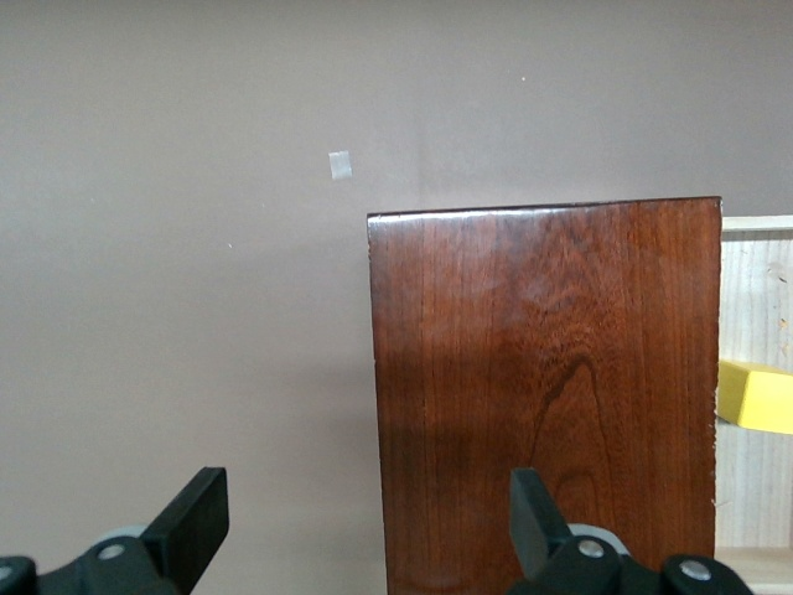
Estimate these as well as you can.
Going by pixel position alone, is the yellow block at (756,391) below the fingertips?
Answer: No
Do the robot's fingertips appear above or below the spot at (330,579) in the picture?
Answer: Above
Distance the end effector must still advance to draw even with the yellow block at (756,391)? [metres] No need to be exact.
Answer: Approximately 0.23 m
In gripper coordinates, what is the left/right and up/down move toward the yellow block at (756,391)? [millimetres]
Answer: Right: 304 mm and down: 30 mm
